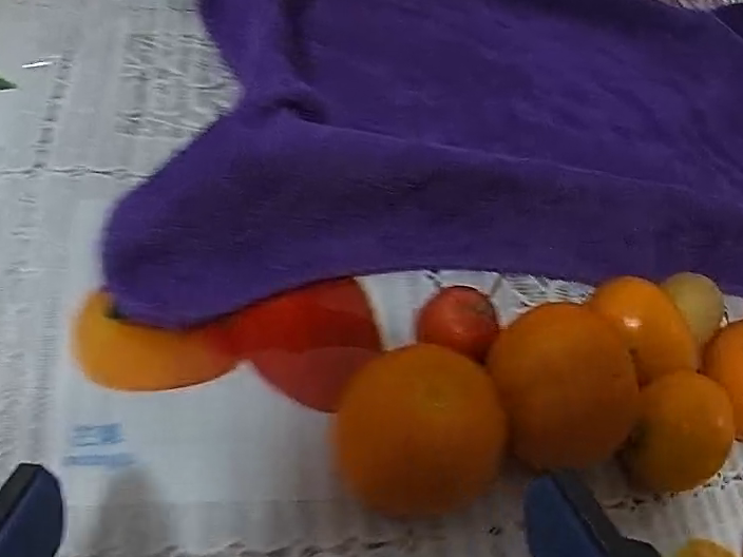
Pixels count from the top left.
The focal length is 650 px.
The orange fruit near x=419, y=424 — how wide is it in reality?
3.8 cm
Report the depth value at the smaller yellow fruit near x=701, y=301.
18.2 cm
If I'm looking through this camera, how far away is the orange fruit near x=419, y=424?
13.3 cm
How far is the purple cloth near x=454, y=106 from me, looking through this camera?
25.6 cm
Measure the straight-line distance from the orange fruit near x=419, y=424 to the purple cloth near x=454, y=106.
16.7 cm
